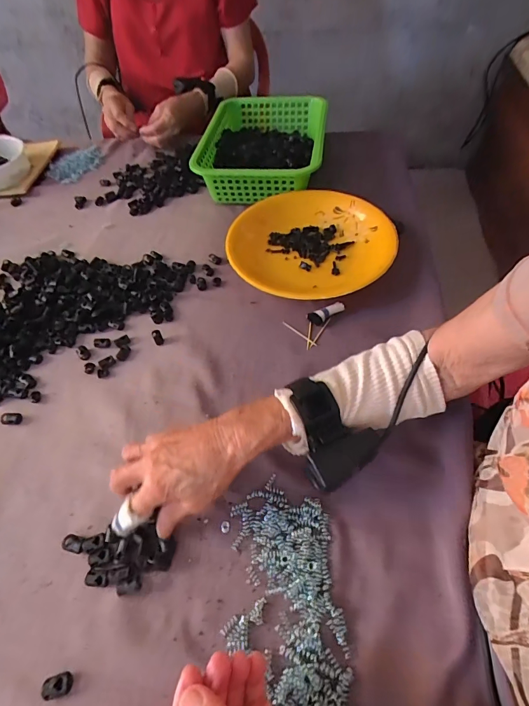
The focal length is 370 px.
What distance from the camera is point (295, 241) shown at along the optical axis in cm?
58.8

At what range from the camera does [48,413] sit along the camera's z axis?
1.456 feet

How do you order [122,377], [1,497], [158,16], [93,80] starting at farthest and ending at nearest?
[93,80] > [158,16] > [122,377] > [1,497]

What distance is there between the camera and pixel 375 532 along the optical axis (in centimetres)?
34.4

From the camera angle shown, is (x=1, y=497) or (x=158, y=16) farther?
(x=158, y=16)

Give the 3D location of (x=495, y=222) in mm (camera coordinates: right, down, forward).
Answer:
(851, -481, 1362)

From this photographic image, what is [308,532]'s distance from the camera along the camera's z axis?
343 mm

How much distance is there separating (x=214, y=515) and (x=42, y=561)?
0.17 meters

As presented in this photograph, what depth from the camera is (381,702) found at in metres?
0.27

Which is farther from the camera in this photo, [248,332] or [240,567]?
[248,332]

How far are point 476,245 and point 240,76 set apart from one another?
995 millimetres

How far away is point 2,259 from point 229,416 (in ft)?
1.83

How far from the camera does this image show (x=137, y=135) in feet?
2.61

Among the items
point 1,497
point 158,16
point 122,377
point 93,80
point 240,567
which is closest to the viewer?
point 240,567

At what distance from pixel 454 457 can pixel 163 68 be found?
1060 millimetres

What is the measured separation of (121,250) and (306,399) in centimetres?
45.2

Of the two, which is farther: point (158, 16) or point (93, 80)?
point (93, 80)

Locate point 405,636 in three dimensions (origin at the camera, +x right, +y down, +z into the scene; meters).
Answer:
(0.113, 0.226, 0.296)

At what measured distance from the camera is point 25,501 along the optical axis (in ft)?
1.26

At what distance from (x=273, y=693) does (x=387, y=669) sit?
0.09 m

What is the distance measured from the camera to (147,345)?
494mm

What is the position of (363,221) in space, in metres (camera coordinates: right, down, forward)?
(0.155, -0.207, 0.582)

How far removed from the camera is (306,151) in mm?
681
